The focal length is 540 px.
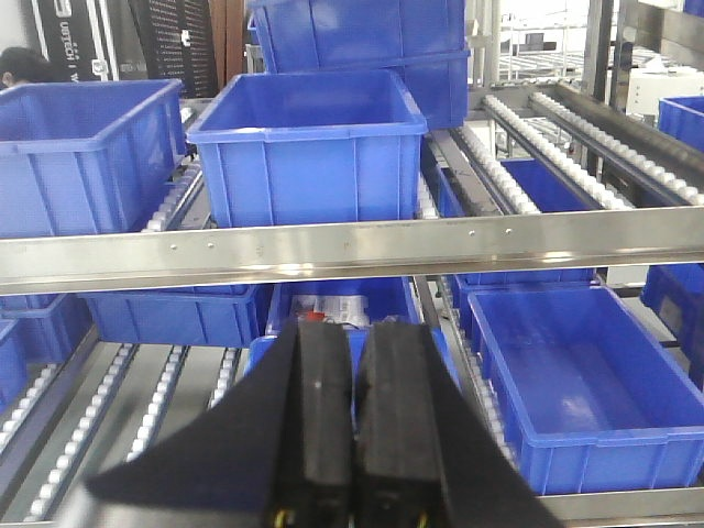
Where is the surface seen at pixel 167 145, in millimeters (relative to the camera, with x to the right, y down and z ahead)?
(-333, -181, 1057)

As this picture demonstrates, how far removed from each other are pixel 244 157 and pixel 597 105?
3.258 ft

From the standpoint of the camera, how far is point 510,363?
1284mm

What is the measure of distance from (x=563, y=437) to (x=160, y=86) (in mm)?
1004

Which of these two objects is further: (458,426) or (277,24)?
(277,24)

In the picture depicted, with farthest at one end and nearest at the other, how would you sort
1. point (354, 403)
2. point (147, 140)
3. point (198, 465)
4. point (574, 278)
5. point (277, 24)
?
point (574, 278) → point (277, 24) → point (147, 140) → point (354, 403) → point (198, 465)

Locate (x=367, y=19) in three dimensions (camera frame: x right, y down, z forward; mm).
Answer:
(58, -458, 1136)

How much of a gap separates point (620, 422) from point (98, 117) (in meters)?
1.244

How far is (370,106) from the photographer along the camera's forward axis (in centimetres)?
118.3

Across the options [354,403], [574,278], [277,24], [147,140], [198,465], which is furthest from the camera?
[574,278]

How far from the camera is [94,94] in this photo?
1.125 m

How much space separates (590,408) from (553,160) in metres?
0.528

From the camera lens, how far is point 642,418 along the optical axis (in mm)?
1125

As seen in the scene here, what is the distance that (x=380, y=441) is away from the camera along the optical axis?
8.1cm

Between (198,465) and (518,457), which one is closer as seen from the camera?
(198,465)

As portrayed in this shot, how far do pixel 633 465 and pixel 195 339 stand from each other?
956mm

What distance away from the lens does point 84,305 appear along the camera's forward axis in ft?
4.455

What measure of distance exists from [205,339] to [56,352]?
33.3cm

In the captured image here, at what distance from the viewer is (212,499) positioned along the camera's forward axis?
5.7cm

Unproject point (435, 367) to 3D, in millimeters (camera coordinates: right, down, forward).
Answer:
(18, 24, 101)

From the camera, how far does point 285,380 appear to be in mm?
89

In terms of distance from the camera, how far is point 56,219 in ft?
2.692

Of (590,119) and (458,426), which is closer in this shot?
(458,426)
